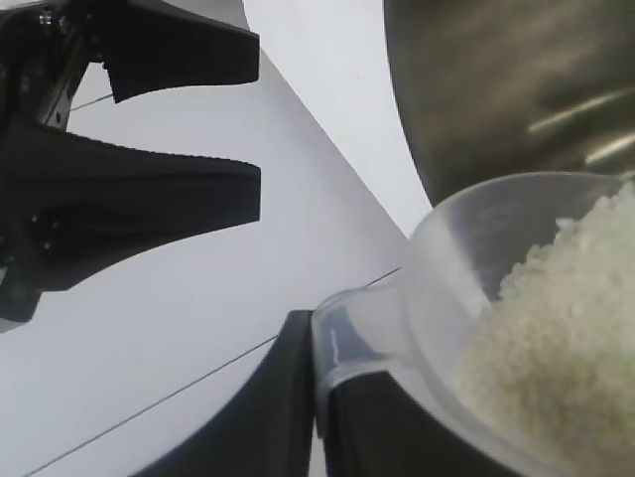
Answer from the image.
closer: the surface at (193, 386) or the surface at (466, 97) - The surface at (466, 97).
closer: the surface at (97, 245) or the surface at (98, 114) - The surface at (97, 245).
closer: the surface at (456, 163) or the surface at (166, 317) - The surface at (456, 163).
